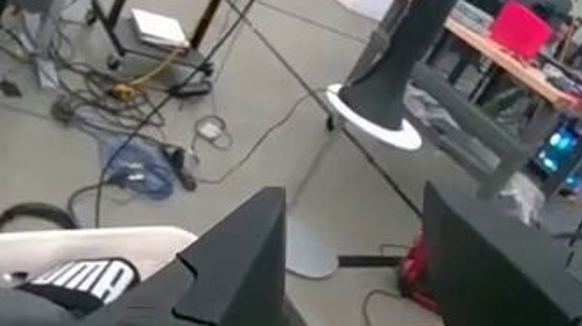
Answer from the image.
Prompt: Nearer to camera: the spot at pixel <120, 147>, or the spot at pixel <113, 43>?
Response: spot at pixel <120, 147>

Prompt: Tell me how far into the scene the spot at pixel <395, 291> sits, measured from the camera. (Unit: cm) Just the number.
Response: 241

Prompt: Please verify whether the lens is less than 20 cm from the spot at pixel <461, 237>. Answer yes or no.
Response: Yes.

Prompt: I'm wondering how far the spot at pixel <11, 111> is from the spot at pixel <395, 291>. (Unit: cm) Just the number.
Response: 168

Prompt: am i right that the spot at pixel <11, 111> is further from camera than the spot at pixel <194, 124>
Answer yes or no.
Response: No.

